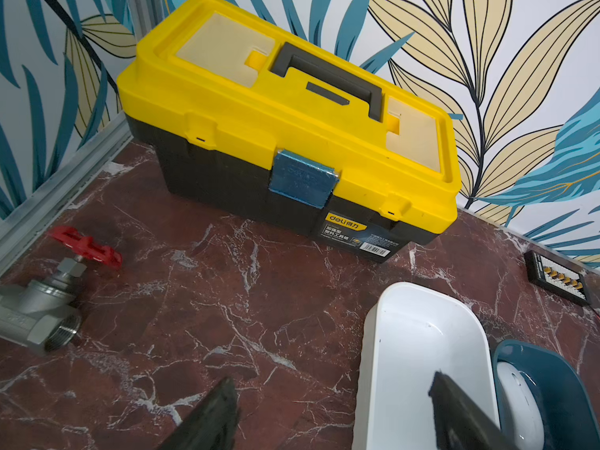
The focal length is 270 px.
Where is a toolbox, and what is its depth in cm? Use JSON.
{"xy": [286, 138], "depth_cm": 25.3}
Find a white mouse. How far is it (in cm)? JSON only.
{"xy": [526, 415], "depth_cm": 36.3}
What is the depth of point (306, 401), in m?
0.307
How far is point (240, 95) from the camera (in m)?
0.237
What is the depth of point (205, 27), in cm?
26.8
